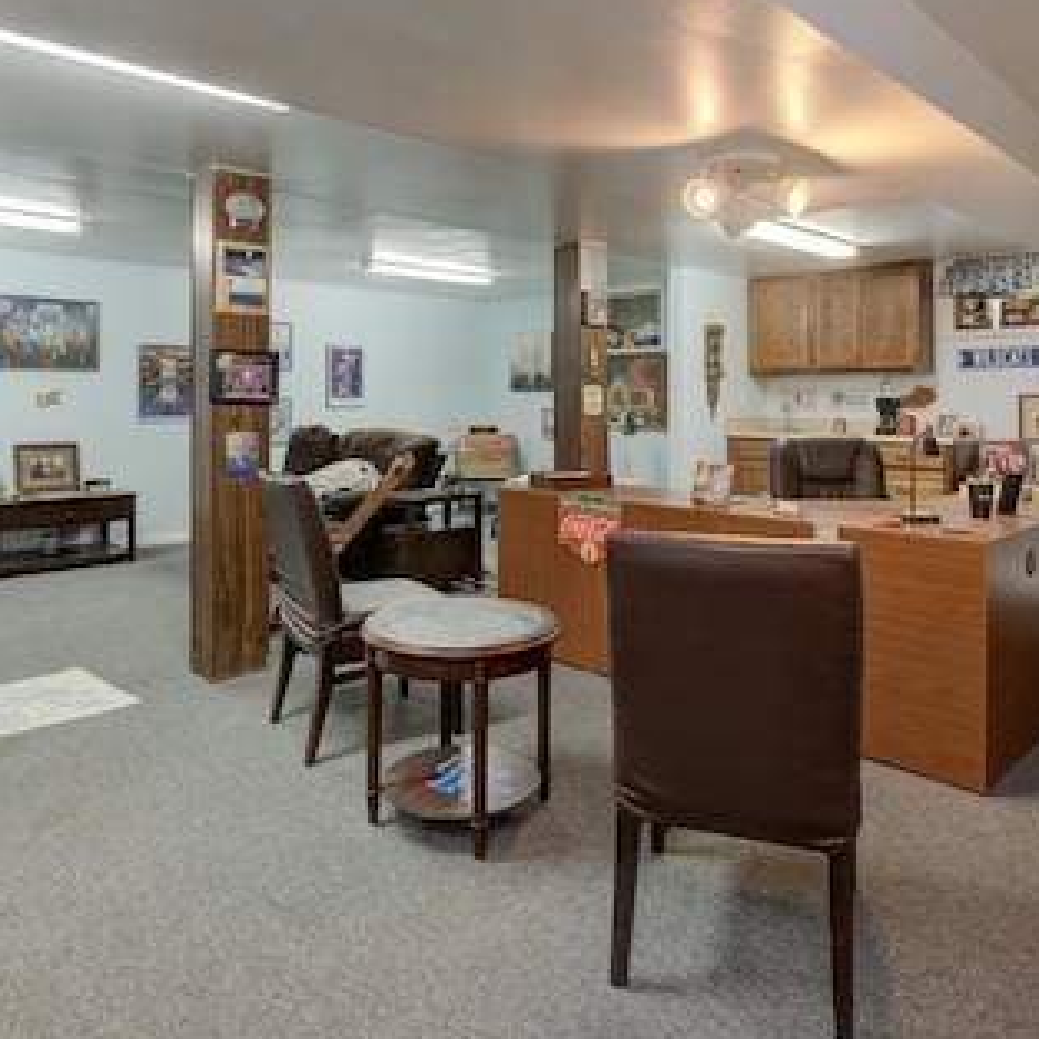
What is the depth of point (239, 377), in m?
4.109
